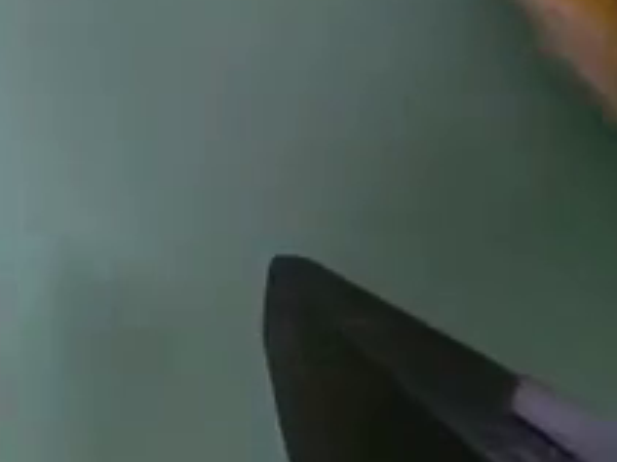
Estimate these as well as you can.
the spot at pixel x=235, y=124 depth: 0.132 m.
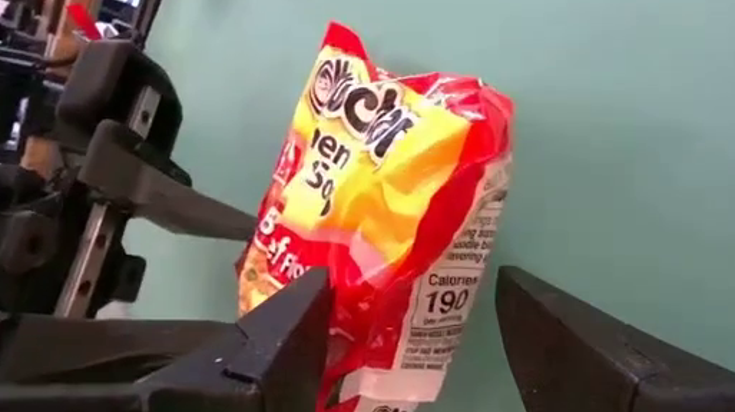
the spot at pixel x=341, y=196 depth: 0.121 m.
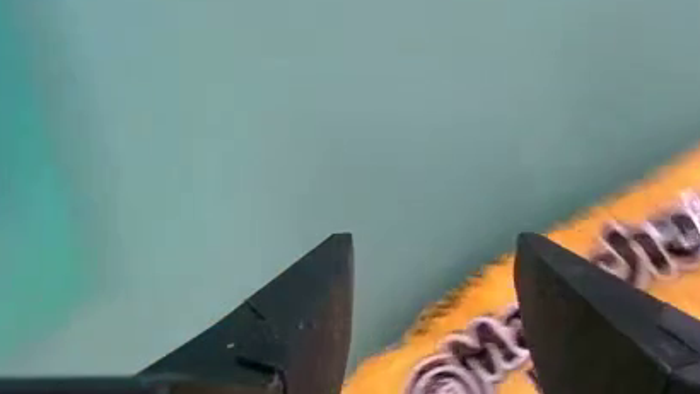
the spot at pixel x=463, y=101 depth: 0.143 m.
